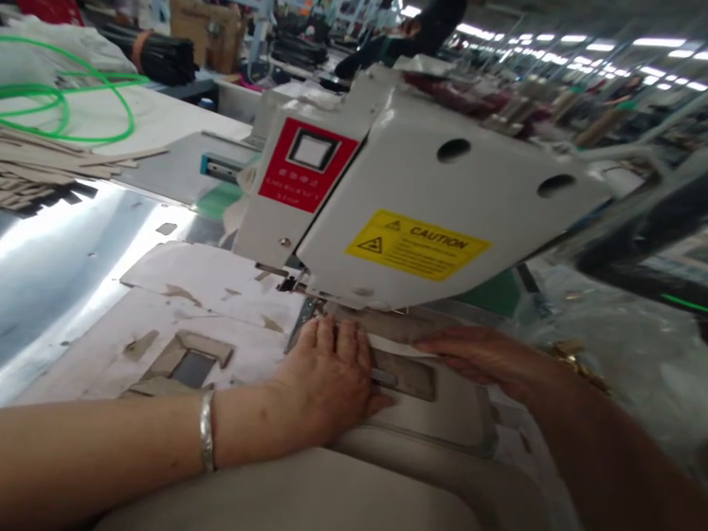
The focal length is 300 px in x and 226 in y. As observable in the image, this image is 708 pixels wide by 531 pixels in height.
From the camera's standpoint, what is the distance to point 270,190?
0.551 ft

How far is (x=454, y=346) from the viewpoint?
330 mm

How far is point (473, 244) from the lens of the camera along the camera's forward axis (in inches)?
7.20

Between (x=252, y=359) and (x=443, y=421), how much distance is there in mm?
194

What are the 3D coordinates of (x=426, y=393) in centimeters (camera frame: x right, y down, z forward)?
(6.8, 17.0, 32.6)

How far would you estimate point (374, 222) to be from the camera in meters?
0.175

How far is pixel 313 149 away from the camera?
0.483 ft

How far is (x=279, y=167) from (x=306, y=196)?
0.025 meters

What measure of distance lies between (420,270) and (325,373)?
5.00 inches

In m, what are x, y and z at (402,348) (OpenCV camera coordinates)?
(0.049, 0.120, 0.347)

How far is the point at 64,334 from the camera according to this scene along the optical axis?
0.199 metres

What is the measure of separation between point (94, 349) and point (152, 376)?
5.9 centimetres

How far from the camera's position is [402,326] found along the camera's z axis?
1.258 feet

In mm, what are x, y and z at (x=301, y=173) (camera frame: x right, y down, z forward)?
(-28, -64, 159)

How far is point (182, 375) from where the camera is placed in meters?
0.225

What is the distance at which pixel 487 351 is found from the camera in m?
0.303
